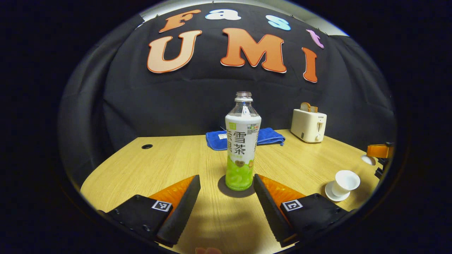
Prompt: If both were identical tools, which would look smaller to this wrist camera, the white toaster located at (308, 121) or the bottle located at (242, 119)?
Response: the white toaster

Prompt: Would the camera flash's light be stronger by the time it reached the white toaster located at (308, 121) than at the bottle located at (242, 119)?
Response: no

